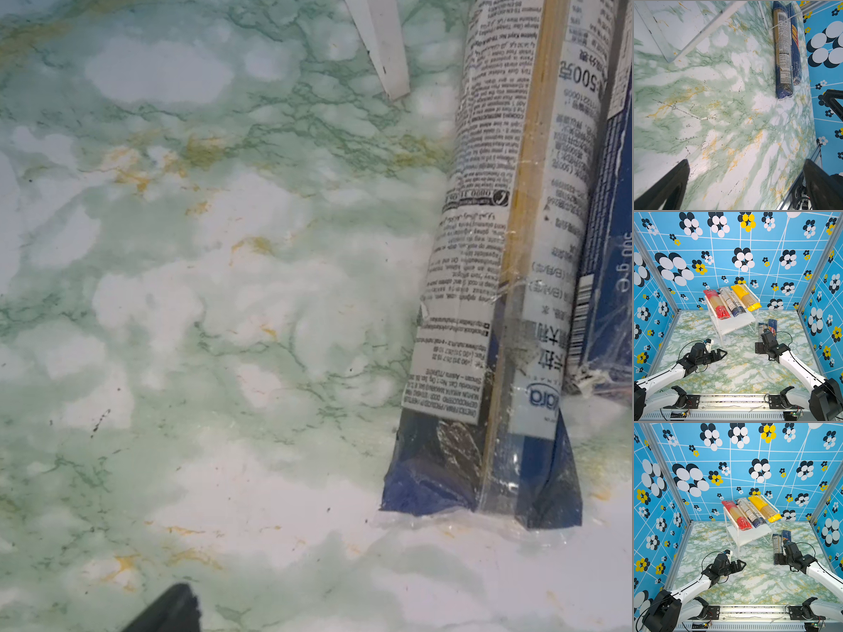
> Find the depth of the green marbled tabletop at x=145, y=438. (Unit: cm) Round it.
25 cm.
> Find the depth of the surface at x=186, y=338. (Unit: cm) Round it.
25 cm.
> Find the depth of the surface at x=500, y=598. (Unit: cm) Round it.
18 cm.
> Find the depth of the surface at x=318, y=251. (Unit: cm) Round it.
24 cm.
> Find the depth of the surface at x=20, y=36. (Unit: cm) Round it.
32 cm.
> Find the depth of the surface at x=44, y=556. (Unit: cm) Round it.
25 cm.
> I want to know how far the surface at x=458, y=407 is from the camera. (Unit: cm) Round it.
17 cm.
